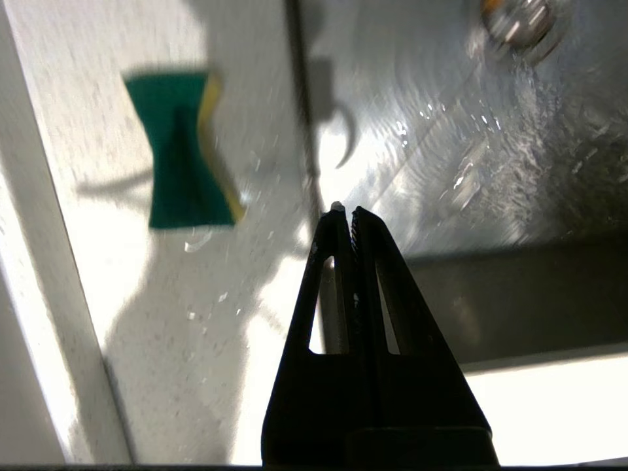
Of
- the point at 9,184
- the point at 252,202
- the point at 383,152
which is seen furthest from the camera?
the point at 383,152

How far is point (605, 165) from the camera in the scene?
0.521 metres

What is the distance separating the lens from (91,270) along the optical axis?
291mm

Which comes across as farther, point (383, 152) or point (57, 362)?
point (383, 152)

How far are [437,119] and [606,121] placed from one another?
0.211m

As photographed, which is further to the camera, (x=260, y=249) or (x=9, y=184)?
(x=260, y=249)

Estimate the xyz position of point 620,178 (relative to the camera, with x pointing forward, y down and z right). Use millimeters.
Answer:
(521, -70, 378)

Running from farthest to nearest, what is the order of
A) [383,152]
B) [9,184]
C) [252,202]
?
[383,152] → [252,202] → [9,184]

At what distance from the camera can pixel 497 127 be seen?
1.680 ft

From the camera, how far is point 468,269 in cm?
48.1

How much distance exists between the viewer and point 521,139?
0.517 metres

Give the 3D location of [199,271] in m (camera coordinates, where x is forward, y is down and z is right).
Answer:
(0.300, 0.025, -0.081)

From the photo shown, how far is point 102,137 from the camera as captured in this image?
266 millimetres

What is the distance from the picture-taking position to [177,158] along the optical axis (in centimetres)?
26.0

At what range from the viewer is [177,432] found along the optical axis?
1.105 feet

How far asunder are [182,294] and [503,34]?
44.6 centimetres

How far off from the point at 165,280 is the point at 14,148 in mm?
120

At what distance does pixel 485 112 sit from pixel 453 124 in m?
0.042

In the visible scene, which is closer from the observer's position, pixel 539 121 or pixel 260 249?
pixel 260 249

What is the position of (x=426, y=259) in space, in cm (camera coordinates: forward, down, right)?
(50.3, 2.8, 13.3)

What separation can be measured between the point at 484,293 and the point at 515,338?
0.079m

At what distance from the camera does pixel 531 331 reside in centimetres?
35.9

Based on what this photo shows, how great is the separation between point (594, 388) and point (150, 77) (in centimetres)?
41.6
